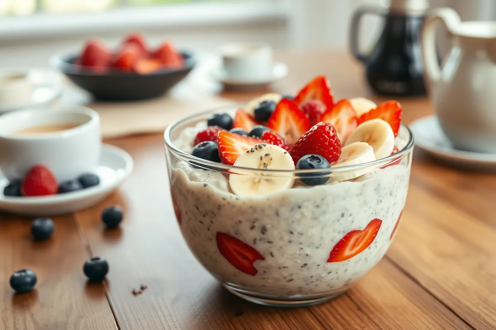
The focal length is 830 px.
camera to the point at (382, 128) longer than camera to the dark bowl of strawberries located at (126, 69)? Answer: No
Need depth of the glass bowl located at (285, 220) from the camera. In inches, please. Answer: I'd estimate 18.1 inches.
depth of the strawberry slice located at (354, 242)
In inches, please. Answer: Somewhere near 18.8 inches.
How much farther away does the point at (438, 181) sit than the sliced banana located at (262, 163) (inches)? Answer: It's 8.7 inches deeper.
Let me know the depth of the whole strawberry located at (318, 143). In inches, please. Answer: I'd say 18.9 inches.
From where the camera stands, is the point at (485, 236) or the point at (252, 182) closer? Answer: The nearer one is the point at (252, 182).
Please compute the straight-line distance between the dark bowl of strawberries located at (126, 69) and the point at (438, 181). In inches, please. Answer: Best guess: 17.4 inches.
